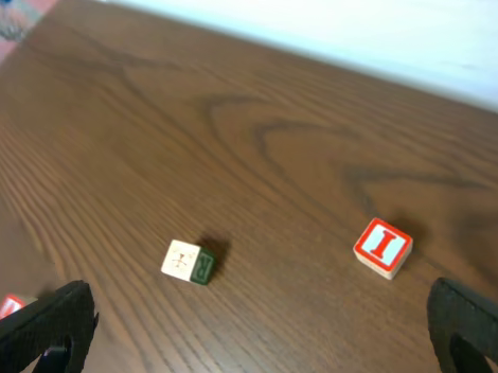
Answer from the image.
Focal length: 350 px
- end effector lateral offset to the block near <381, 249>: 8.8 cm to the right
- the block near <381, 249> forward distance from tips along the tool axis: 12.9 cm
